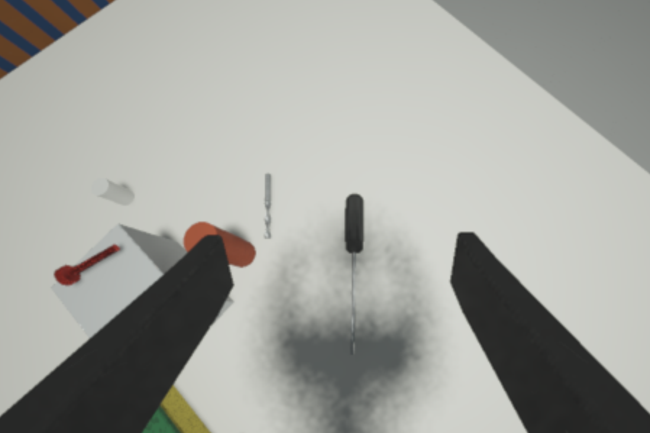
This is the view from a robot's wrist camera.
**Which of the two, the cap or the drill bit seen at (268, 203), is closer to the fingers of the gripper? Reply in plain English.**
The drill bit — that one's closer.

**Could you say whether the bolt seen at (73, 274) or the screwdriver seen at (353, 245) is closer to the end effector tips? Reply in plain English.**
The screwdriver is nearest.

**What is the remaining forward travel for the fingers to reach the cylinder? Round it. Reply in plain English.**
Something like 5 inches.

**To aim at pixel (381, 291), where should the TCP go, across and up or down? Round it. Reply in plain English.**
1 inch right and 5 inches down.

**What left/right and up/down correction puts pixel (495, 54) dead ahead of the jaws? Round it. Reply in plain English.**
6 inches right and 2 inches up in the gripper's own frame.

**Is the cylinder to the gripper's left or to its right? Reply in plain English.**
Going by the photo, left.

**How far does the TCP still need to travel forward to reach the level of pixel (71, 125)? Round it. Reply in plain English.**
11 inches more.

